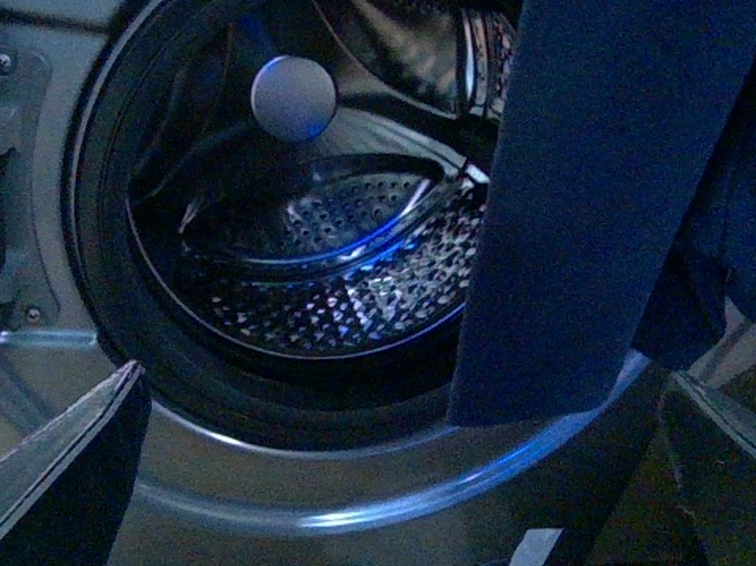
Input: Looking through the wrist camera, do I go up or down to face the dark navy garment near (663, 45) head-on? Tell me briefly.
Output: Looks like up.
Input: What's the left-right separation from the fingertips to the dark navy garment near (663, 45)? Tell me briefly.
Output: Best guess: 10.8 cm right.
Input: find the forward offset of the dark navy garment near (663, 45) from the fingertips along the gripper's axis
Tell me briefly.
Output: Still 15.8 cm.
